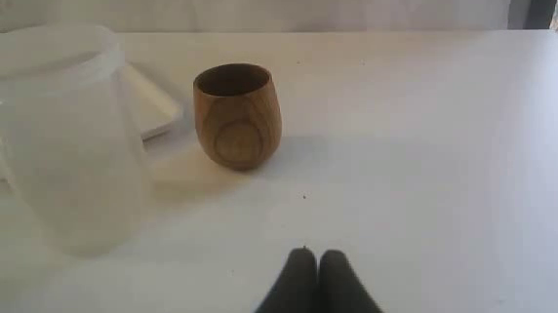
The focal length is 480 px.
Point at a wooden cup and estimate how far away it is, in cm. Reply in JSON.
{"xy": [238, 114], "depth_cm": 41.9}
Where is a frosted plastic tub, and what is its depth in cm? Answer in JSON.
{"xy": [63, 132], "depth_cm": 31.1}
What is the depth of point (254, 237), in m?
0.389
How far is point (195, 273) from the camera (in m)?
0.360
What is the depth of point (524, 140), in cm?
48.8
